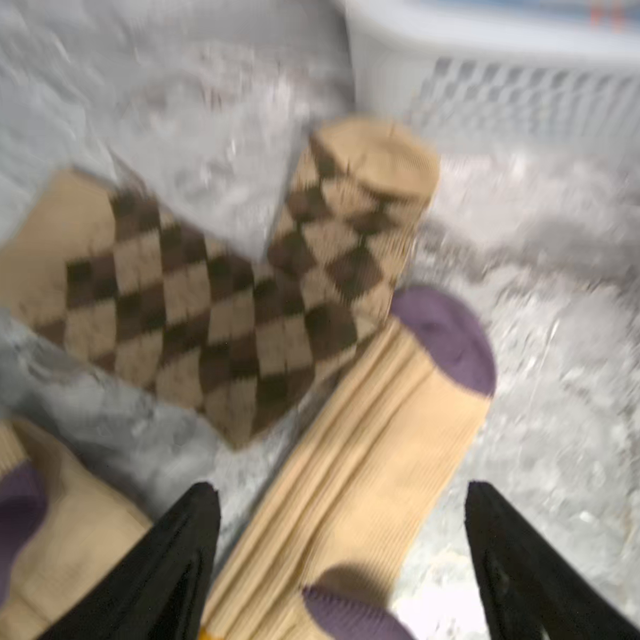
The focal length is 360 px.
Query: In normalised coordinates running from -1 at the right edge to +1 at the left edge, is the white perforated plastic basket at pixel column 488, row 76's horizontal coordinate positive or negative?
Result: Negative.
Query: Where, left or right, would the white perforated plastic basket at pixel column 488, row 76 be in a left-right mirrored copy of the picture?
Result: Left.
